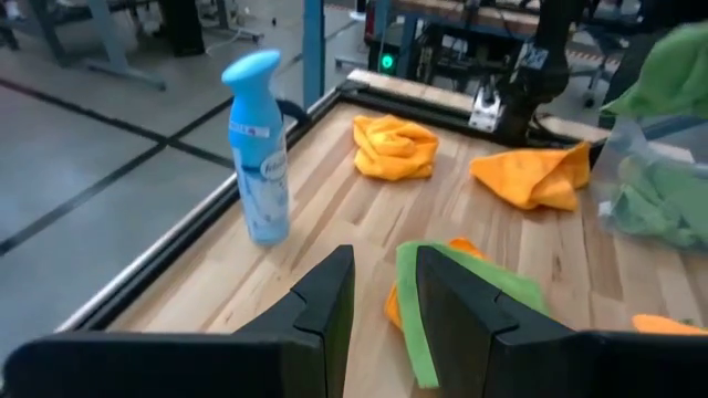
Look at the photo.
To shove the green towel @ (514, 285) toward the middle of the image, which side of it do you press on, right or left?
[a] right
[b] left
[a]
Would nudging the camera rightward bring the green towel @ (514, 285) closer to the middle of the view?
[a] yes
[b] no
[a]
